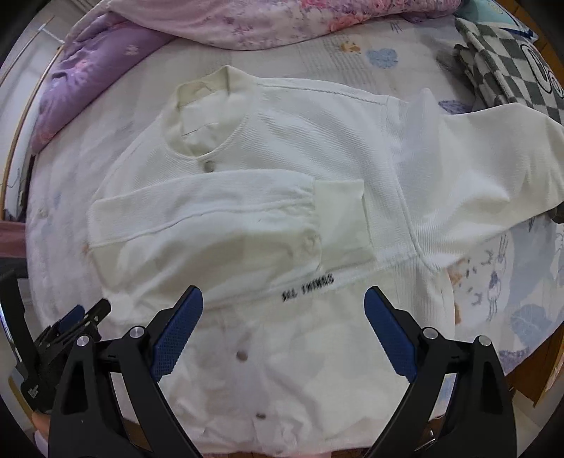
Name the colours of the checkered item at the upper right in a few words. Dark grey and off-white
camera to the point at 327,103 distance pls ~25.9 centimetres
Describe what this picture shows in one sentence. A robot gripper is held over a partly folded white garment lying on a floral-patterned sheet.
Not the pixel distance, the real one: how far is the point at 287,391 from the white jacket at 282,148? ~33.1 centimetres
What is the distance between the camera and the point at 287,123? ~26.5 centimetres
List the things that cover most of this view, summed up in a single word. Fabrics
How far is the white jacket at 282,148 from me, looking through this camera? ~26.4 centimetres
